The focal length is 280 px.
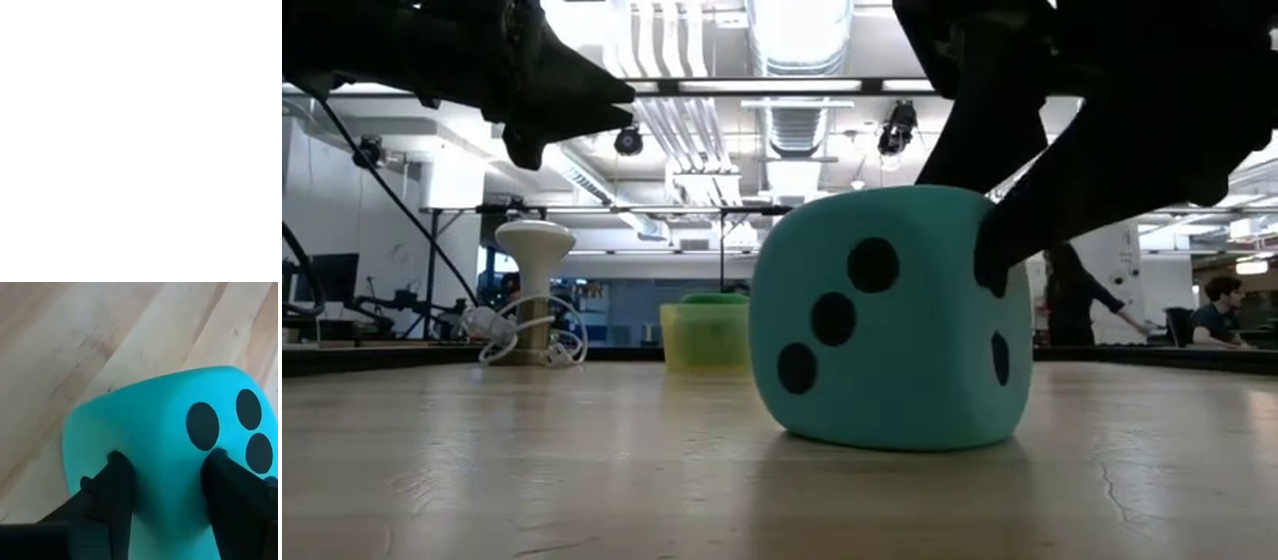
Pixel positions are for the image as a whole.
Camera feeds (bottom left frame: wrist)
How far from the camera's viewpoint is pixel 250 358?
18.4 cm

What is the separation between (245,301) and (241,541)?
0.535 feet

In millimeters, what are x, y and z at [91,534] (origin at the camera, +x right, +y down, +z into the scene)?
(-9, 20, 51)

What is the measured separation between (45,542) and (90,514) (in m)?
0.027

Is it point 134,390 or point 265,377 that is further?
point 265,377

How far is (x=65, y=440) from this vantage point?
11.6 cm

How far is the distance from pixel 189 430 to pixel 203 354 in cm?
8.3

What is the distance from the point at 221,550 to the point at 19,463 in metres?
0.077

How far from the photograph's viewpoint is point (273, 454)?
0.113m

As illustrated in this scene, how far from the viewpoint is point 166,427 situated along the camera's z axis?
3.50 inches

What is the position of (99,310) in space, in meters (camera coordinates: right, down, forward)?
(-0.018, -0.050, 0.129)

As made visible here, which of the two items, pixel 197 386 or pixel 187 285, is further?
pixel 187 285

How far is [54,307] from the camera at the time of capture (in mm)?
118

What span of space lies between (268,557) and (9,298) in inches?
4.69

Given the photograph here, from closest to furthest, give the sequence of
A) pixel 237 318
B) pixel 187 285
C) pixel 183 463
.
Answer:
pixel 183 463, pixel 187 285, pixel 237 318

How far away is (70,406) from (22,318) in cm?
3.9

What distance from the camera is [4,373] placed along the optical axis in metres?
0.107

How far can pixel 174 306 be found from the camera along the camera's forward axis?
0.152 m

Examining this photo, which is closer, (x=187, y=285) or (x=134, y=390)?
(x=134, y=390)

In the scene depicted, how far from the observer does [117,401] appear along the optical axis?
9.7cm

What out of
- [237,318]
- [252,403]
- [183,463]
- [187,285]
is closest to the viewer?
[183,463]

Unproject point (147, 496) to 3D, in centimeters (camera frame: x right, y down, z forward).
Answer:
(0.2, 2.3, 8.9)

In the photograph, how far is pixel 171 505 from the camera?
88 mm
